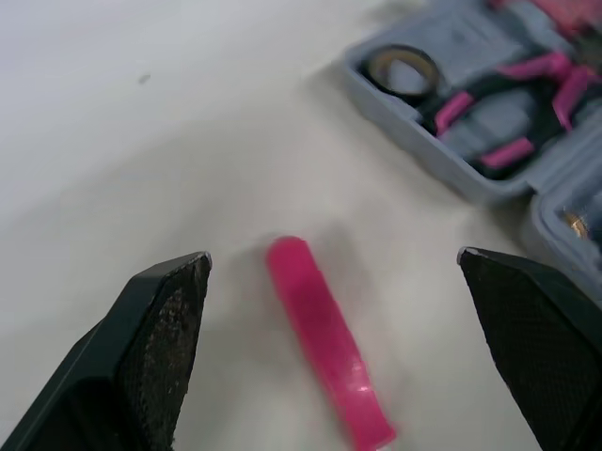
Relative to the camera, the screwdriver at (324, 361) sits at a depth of 0.135m.
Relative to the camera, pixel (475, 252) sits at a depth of 0.096m.
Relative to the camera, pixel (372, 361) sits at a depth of 0.143m.
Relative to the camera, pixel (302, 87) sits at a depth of 0.211m.
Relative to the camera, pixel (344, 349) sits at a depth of 0.138m.
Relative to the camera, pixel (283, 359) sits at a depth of 0.143m.
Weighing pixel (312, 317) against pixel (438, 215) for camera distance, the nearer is pixel (312, 317).
